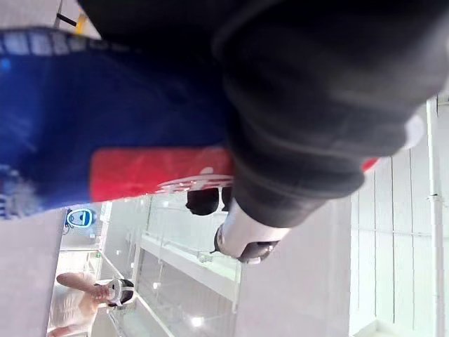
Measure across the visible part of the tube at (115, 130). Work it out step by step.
True span ~ 6.1 cm
Opposite edges: (115, 44), (115, 199)
Apparent span = 199 - 44 = 155 px
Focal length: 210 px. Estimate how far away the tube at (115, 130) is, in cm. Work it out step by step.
Distance = focal length * true span / apparent span = 210 * 6.1 / 155 = 8.3 cm
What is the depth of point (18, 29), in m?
0.061
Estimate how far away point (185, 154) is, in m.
0.098
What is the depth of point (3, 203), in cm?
7.5
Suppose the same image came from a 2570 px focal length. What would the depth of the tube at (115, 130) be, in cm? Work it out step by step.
Distance = focal length * true span / apparent span = 2570 * 6.1 / 155 = 101.1 cm
